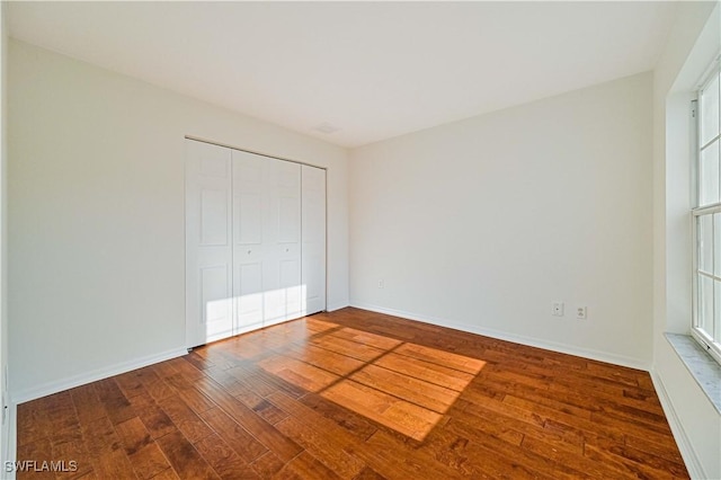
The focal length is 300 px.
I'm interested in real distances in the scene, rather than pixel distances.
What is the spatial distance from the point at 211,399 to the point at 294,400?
577 mm

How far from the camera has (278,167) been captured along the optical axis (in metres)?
3.72

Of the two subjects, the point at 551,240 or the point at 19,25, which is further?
the point at 551,240

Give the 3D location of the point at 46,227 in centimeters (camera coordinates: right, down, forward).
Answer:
(-221, -9, 213)

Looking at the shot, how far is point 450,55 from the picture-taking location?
221cm

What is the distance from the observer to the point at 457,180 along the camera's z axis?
3.51 meters

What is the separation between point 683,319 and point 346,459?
222 centimetres

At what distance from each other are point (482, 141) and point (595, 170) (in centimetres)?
108

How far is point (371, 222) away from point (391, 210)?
394mm

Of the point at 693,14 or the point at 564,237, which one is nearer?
the point at 693,14

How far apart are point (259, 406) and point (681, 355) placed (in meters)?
2.47

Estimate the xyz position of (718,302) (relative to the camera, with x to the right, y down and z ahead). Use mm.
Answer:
(1879, 328, 1593)

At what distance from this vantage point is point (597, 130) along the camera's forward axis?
264 centimetres

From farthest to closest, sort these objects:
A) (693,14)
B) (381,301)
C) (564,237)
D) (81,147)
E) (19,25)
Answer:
(381,301) > (564,237) > (81,147) > (19,25) > (693,14)

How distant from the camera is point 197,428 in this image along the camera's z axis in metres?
1.77

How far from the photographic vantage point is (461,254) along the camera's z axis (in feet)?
11.4

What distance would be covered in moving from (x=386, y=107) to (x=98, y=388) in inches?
135

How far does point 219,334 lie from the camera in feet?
10.4

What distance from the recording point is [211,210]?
121 inches

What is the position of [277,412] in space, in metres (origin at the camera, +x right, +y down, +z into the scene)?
(-0.52, 1.09, 1.92)

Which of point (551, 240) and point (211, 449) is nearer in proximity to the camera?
point (211, 449)

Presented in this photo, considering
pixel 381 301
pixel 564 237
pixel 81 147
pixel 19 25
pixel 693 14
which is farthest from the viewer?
pixel 381 301

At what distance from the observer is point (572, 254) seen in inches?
109
